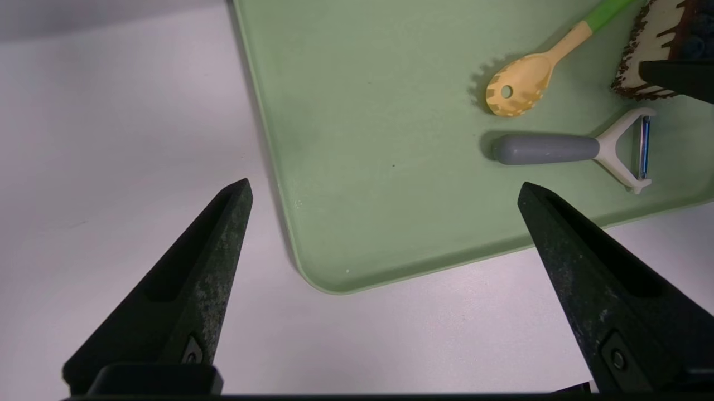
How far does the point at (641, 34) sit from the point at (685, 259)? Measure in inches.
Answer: ~7.9 in.
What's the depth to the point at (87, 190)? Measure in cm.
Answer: ~25.3 cm.
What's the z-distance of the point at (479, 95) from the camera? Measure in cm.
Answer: ~28.2 cm.
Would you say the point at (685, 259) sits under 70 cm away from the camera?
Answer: Yes.
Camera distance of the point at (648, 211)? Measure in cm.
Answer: ~31.0 cm.
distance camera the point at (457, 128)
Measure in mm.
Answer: ~282 mm.
